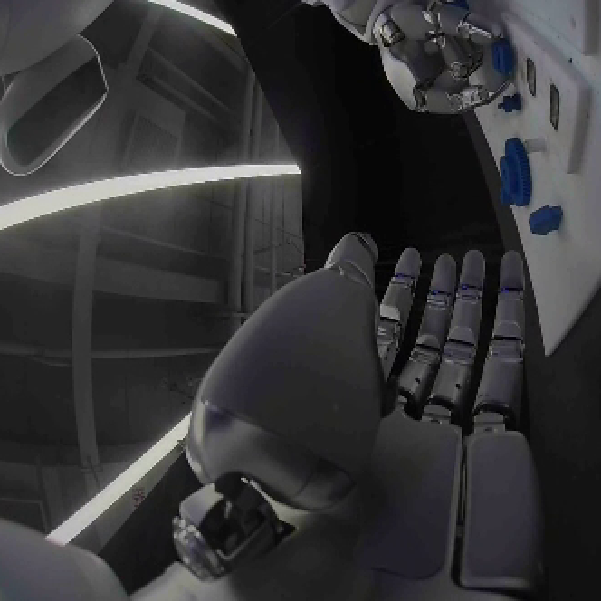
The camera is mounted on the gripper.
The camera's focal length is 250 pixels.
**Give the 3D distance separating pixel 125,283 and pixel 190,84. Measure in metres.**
Estimated: 1.814 metres.

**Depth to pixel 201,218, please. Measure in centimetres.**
It's about 217.6 centimetres away.

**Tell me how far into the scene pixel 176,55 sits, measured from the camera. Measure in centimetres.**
193.5 centimetres.

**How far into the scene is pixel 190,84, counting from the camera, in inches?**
Looks like 81.9 inches.

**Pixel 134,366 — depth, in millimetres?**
1803 millimetres, roughly.

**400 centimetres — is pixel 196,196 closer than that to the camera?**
Yes

